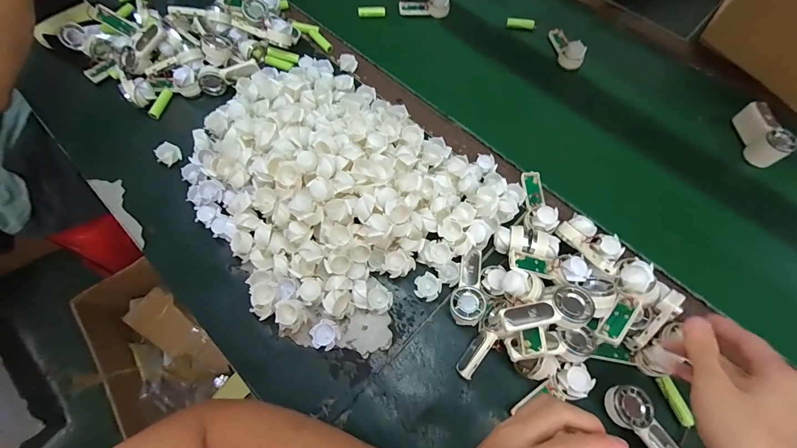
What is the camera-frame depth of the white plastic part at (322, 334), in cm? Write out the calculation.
Opposite edges: (325, 318), (325, 350)
Actual size across the view ≈ 3.7 cm
Size in pixels = 350 − 318 = 32 px
Focal length ≈ 350 px
Depth = focal length × actual size / size in pixels = 350 × 3.7 / 32 = 40.5 cm
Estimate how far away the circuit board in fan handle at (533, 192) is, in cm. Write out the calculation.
Opposite edges: (530, 171), (536, 206)
Actual size across the view ≈ 4.8 cm
Size in pixels = √((536 − 530)² + (206 − 171)²) = 36 px
Depth = focal length × actual size / size in pixels = 350 × 4.8 / 36 = 46.7 cm
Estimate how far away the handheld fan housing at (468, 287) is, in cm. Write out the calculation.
Opposite edges: (478, 250), (463, 325)
Actual size across the view ≈ 9.2 cm
Size in pixels = √((478 − 463)² + (325 − 250)²) = 76 px
Depth = focal length × actual size / size in pixels = 350 × 9.2 / 76 = 42.4 cm
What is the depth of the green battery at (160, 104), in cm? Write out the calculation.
Opposite edges: (169, 89), (152, 118)
Actual size across the view ≈ 5.2 cm
Size in pixels = √((169 − 152)² + (118 − 89)²) = 34 px
Depth = focal length × actual size / size in pixels = 350 × 5.2 / 34 = 53.5 cm
